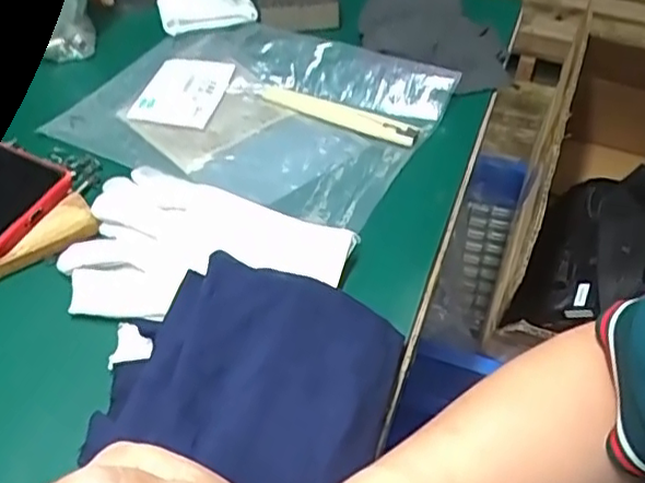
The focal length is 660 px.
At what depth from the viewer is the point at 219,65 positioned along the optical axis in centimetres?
52.5

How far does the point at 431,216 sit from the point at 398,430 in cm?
32.3

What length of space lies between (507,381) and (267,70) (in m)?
0.328

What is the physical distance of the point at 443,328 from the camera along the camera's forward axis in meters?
0.628

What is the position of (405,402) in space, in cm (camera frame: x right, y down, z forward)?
(8.5, 16.5, 67.4)

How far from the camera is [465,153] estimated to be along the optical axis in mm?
482

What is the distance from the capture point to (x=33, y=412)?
0.339 meters

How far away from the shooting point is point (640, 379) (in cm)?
28.2

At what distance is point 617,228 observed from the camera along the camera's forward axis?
2.218ft

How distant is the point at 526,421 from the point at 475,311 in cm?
42.5

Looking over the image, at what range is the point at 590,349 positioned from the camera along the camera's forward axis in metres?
0.322

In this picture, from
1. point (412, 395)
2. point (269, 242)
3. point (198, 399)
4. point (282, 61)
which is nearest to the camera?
point (198, 399)

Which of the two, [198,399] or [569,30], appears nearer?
[198,399]

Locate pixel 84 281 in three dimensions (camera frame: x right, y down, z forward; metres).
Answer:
(-0.137, 0.023, 0.379)

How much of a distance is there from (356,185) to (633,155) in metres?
0.511

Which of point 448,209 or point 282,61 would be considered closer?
point 448,209

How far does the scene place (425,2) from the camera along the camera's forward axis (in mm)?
591

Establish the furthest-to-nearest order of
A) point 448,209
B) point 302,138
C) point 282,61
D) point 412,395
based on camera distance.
1. point 412,395
2. point 282,61
3. point 302,138
4. point 448,209

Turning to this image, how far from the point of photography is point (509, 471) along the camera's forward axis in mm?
280

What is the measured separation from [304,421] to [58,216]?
21.4cm

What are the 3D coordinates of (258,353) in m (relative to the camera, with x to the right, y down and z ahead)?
(-0.031, 0.055, 0.321)

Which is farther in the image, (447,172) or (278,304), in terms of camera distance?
(447,172)

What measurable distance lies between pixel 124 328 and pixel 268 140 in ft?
0.587
